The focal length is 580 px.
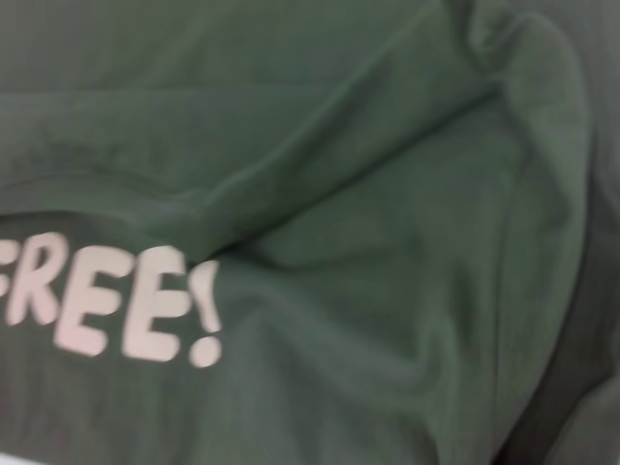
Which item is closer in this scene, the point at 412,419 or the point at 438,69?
the point at 412,419

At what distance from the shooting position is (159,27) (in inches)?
13.39

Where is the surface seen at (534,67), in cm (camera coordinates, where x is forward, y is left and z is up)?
(24.3, -9.0, 6.8)

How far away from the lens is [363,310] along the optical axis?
241 mm

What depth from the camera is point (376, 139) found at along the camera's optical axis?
10.36 inches

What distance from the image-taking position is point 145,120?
323 mm

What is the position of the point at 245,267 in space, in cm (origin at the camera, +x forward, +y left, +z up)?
(26.9, 3.2, -1.5)

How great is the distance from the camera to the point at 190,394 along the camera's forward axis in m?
0.258

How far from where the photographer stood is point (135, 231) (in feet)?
0.987

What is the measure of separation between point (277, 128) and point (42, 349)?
163mm

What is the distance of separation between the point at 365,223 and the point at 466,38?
0.303 ft

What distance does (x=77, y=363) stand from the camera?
28.8cm

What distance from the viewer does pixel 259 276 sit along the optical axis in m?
0.264

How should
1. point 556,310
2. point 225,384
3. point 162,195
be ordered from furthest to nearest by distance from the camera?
point 162,195 → point 225,384 → point 556,310

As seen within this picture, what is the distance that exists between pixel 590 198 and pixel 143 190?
0.693ft

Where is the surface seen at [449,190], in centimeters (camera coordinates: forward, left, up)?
(24.3, -5.5, 1.8)

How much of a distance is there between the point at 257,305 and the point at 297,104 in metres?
0.101

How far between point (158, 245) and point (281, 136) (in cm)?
8.2

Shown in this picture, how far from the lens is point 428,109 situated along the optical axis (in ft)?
0.843

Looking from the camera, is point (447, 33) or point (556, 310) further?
point (447, 33)

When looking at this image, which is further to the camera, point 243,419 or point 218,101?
point 218,101

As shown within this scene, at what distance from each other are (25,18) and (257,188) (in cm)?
23.0

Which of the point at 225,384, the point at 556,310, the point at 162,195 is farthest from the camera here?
the point at 162,195
